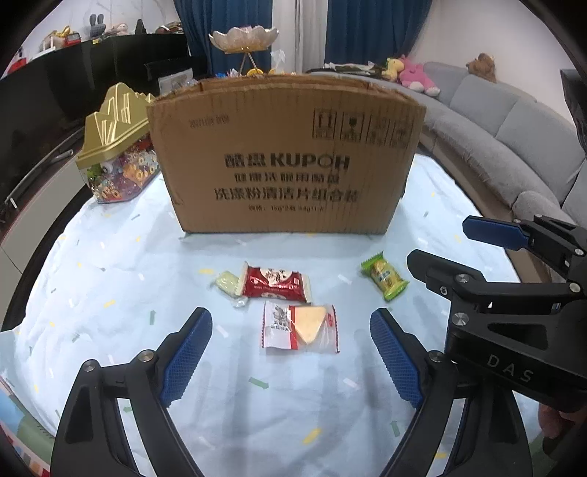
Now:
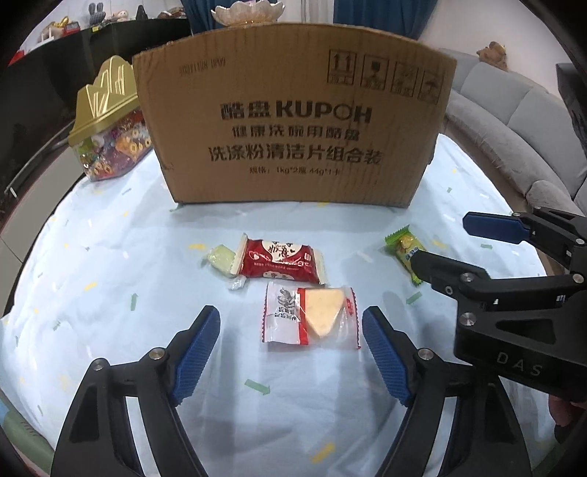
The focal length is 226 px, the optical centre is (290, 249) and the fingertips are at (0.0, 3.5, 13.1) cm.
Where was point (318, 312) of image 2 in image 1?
[305, 324]
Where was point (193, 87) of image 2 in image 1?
[201, 139]
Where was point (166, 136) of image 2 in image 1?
[178, 177]
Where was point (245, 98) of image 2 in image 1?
[245, 151]
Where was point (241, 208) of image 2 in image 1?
[242, 239]
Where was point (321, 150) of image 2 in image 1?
[308, 192]
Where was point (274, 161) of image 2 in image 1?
[269, 201]
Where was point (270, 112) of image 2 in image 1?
[266, 162]
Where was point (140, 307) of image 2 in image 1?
[158, 322]
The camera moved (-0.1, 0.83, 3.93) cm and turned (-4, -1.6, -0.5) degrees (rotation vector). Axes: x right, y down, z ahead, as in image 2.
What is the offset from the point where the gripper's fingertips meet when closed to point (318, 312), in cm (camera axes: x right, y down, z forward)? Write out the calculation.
Same point in image 1: (305, 324)
Lens distortion: small
Corrected for the turn = (305, 324) rotated by (4, 1.6, 0.5) degrees = (310, 307)
Disparity in x = 310 − 318 = -8 px, too small to triangulate
Depth ≈ 13.2 cm
Right of the camera = (x − centre x) × depth ÷ focal length = (318 − 290) × 13.2 ÷ 226 = 1.6 cm
Down from the camera = (y − centre y) × depth ÷ focal length = (312 − 249) × 13.2 ÷ 226 = 3.7 cm
Offset = (right, down, depth) − fingertips = (1.6, 3.7, 13.2) − (0.0, 3.5, 13.1) = (1.6, 0.2, 0.1) cm
Would closing now pinch that exact spot? yes
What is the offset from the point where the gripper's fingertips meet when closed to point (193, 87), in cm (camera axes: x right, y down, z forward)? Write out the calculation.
Same point in image 1: (201, 139)
Lens distortion: too large to triangulate
Depth ≈ 11.3 cm
Right of the camera ≈ -6.6 cm
Down from the camera ≈ -10.9 cm
Offset = (right, down, depth) − fingertips = (-6.6, -10.9, 11.3) − (0.0, 3.5, 13.1) = (-6.6, -14.4, -1.8) cm
Would closing now pinch that exact spot? no
